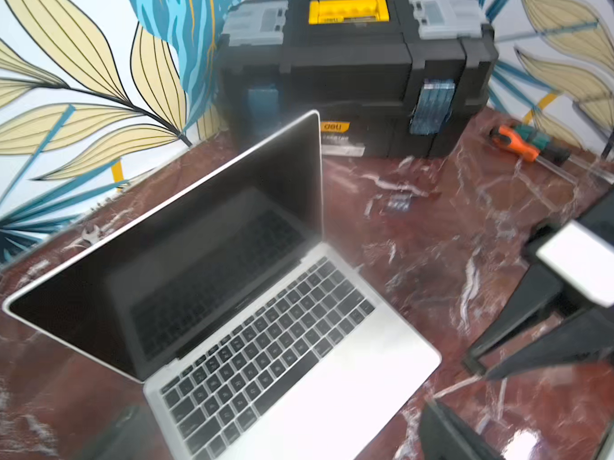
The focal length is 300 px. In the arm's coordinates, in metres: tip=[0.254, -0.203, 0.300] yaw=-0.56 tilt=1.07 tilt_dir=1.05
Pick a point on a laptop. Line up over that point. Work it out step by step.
Laptop: at (216, 301)
Spot straight below the gripper: (303, 446)
Offset right in the image ≈ -0.101 m
Offset up in the image ≈ 0.143 m
Image right, in the arm's axes = (cos(yaw), sin(yaw)) = (cos(-0.56), sin(-0.56)) = (0.847, -0.531)
Image up, in the arm's axes = (-sin(yaw), cos(yaw)) = (0.531, 0.847)
Move = offset right * image right + offset up * image up = -0.101 * (0.847, -0.531) + 0.143 * (0.531, 0.847) = (-0.010, 0.175) m
Target = tip + move = (0.254, -0.203) + (-0.010, 0.175) = (0.244, -0.028) m
Length of the move = sqrt((-0.010)^2 + 0.175^2) = 0.175 m
Lined up before moving (within 0.02 m)? 0.175 >= 0.02, so no
